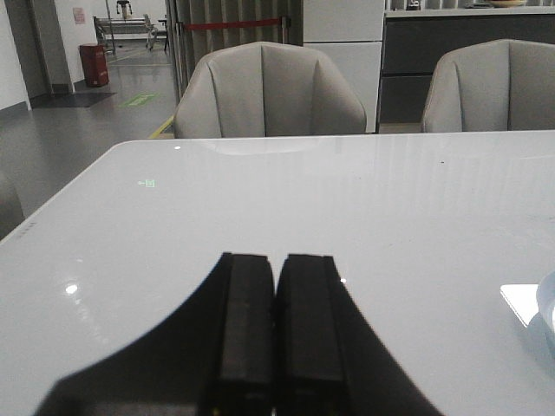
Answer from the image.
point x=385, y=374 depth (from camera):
2.9 inches.
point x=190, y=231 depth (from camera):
20.9 inches.
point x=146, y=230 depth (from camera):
21.3 inches.
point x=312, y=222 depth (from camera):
21.3 inches.
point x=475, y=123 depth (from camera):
40.9 inches.
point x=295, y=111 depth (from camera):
44.5 inches.
